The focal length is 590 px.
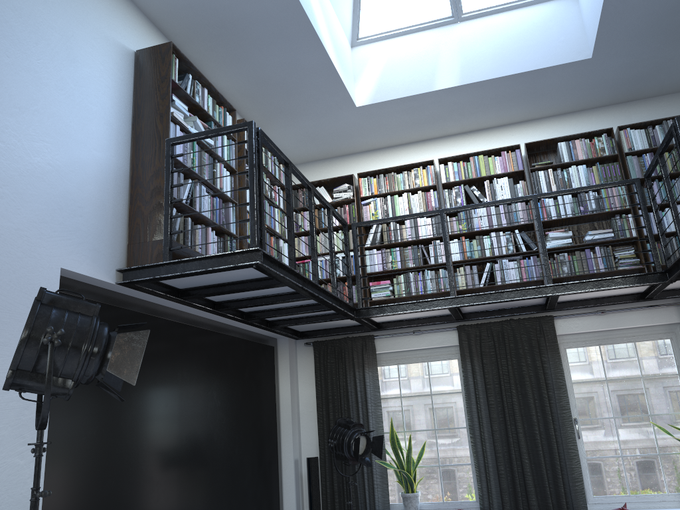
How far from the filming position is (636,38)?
512cm

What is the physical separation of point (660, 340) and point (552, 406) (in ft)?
4.01

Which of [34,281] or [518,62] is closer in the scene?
[34,281]

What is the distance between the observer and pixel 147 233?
372 centimetres

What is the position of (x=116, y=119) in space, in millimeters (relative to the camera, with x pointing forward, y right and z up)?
(3854, -1464, 735)

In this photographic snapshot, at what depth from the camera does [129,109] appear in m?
4.01

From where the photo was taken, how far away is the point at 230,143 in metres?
4.88

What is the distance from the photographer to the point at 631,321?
562cm

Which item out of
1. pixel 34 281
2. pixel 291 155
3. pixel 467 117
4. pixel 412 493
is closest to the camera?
pixel 34 281

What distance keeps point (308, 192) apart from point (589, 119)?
3.43 meters

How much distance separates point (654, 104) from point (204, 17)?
4614 millimetres

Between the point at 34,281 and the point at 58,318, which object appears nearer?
the point at 58,318

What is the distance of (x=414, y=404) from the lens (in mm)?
6101

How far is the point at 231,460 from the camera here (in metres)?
4.90

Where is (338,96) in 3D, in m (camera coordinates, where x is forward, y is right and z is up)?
(5.70, -0.02, 1.30)

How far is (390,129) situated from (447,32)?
45.4 inches

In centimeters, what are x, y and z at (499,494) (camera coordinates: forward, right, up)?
(545, 148, -244)

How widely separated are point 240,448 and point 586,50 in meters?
4.73

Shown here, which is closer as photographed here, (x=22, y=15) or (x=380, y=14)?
(x=22, y=15)

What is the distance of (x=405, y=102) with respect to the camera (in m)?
5.89

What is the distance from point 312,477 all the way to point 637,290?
11.7 feet

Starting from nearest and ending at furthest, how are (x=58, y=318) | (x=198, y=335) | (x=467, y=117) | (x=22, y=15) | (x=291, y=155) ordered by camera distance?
(x=58, y=318) → (x=22, y=15) → (x=198, y=335) → (x=467, y=117) → (x=291, y=155)

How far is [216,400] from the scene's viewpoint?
15.8 ft
